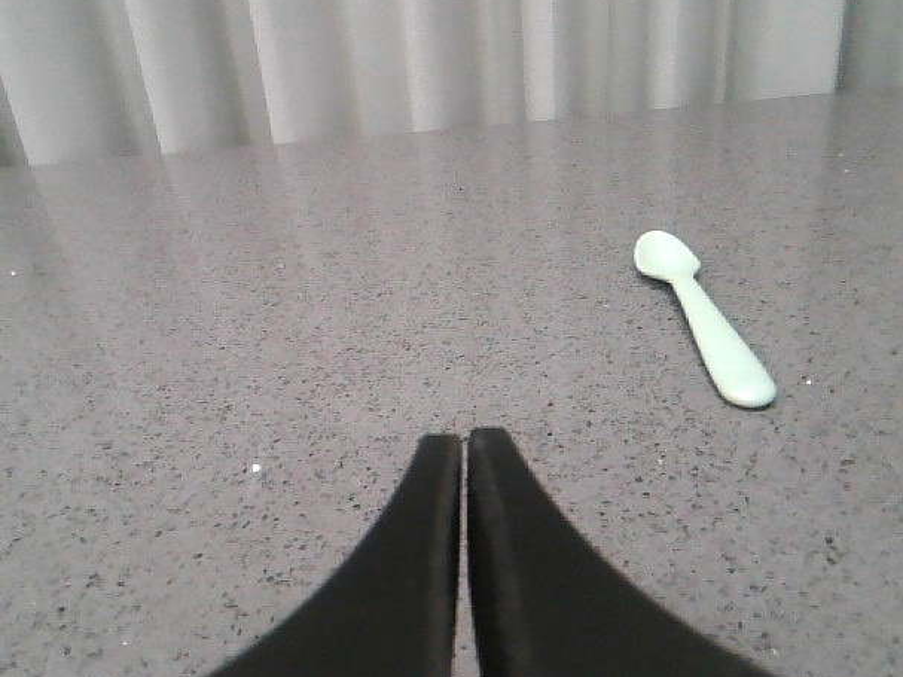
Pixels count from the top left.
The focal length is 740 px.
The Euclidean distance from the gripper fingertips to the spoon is 308 millimeters.
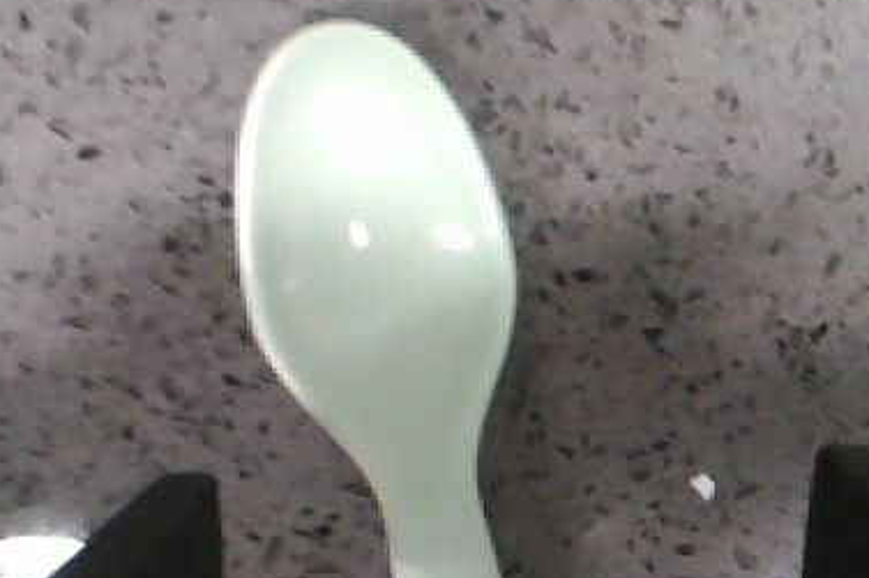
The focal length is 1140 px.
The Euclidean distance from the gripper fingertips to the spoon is 42 millimeters.
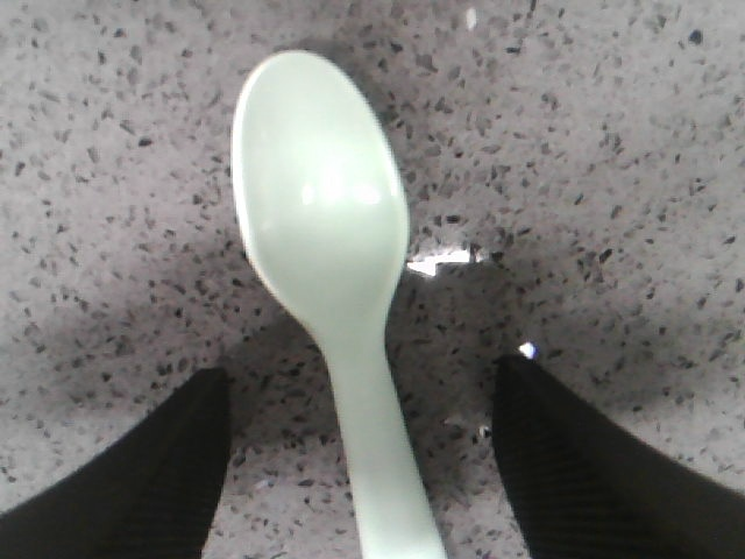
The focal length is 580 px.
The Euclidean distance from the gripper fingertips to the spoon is 46 millimeters.
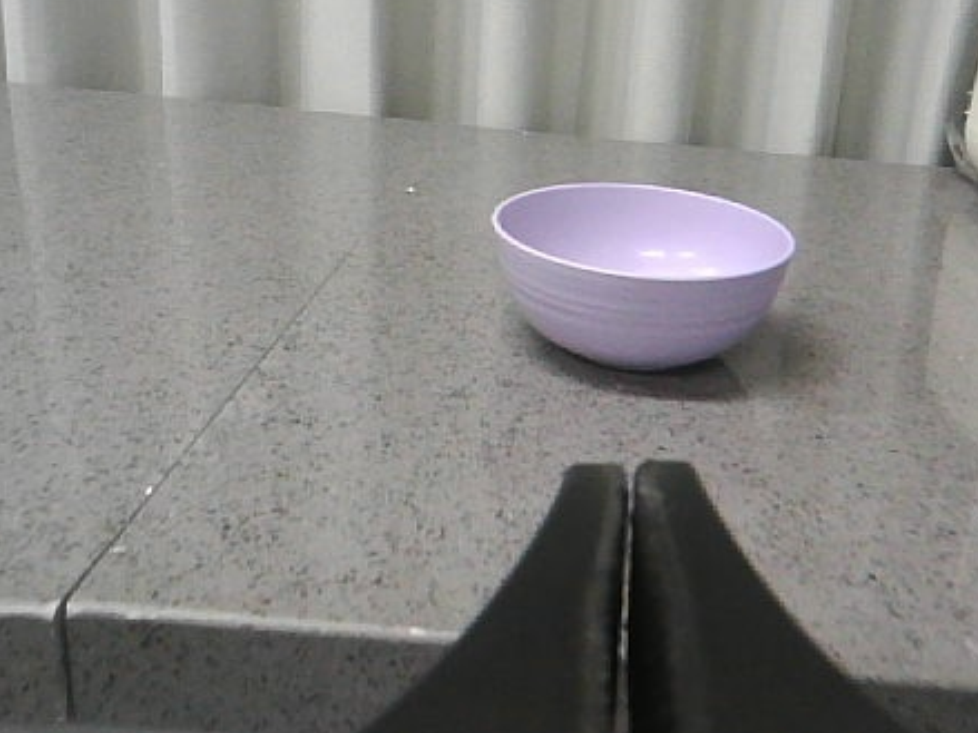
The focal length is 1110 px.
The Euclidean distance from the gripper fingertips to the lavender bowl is 429 millimeters.
